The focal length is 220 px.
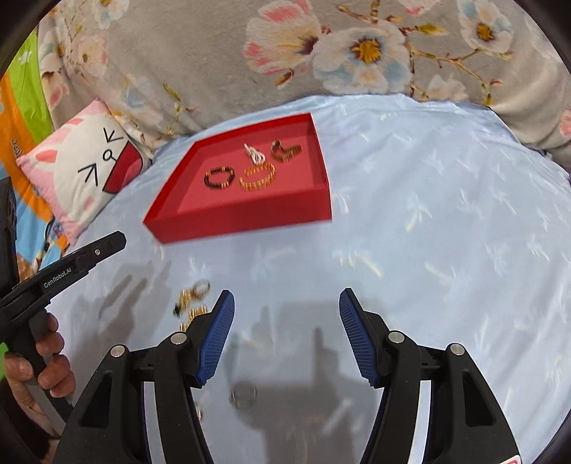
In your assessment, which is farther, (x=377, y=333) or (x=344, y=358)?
(x=344, y=358)

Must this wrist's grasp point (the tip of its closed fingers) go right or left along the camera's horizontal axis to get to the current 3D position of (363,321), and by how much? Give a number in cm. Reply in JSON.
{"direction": "right", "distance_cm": 3.2}

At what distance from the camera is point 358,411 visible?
118 millimetres

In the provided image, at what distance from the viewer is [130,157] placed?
516 millimetres

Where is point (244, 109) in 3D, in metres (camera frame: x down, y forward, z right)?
(-0.336, 0.489, -0.109)

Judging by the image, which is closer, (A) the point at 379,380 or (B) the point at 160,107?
(A) the point at 379,380

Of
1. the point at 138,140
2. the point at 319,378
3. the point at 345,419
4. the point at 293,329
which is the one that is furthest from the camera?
the point at 138,140

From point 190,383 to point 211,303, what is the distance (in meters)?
0.15

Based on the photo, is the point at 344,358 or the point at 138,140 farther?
the point at 138,140

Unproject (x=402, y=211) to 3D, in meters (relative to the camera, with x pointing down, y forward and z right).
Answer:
(-0.033, 0.229, 0.132)

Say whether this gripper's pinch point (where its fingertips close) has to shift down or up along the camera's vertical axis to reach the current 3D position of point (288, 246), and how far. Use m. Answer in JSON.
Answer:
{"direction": "up", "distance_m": 0.030}

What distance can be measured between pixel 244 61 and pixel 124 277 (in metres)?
0.49

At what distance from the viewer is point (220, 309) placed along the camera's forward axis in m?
0.10

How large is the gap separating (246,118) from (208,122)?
123 millimetres

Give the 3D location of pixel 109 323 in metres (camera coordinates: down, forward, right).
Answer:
(0.112, 0.210, -0.238)

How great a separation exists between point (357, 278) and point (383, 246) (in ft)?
0.15

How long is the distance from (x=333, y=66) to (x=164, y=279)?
512mm

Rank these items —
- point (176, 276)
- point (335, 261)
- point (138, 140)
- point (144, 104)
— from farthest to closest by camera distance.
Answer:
point (138, 140)
point (144, 104)
point (176, 276)
point (335, 261)

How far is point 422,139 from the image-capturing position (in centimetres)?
29.5

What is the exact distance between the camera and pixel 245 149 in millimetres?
381

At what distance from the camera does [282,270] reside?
0.713ft

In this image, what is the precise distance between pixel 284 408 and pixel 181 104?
65.1 cm

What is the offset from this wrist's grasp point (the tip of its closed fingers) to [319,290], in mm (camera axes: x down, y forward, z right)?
(9, 65, 29)

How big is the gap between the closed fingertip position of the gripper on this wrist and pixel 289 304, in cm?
6.6

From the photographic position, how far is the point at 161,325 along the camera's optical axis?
0.20 meters

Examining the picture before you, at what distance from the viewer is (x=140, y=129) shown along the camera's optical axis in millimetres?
530
